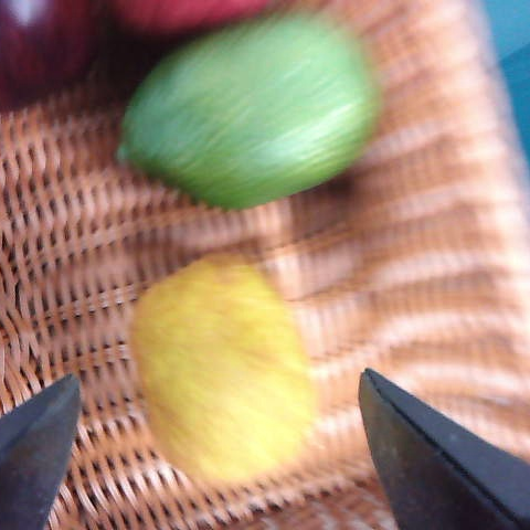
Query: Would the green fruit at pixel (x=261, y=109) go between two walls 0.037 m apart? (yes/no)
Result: no
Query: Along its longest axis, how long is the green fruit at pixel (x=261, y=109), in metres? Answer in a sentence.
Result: The longest visible dimension of the green fruit at pixel (x=261, y=109) is 0.086 m.
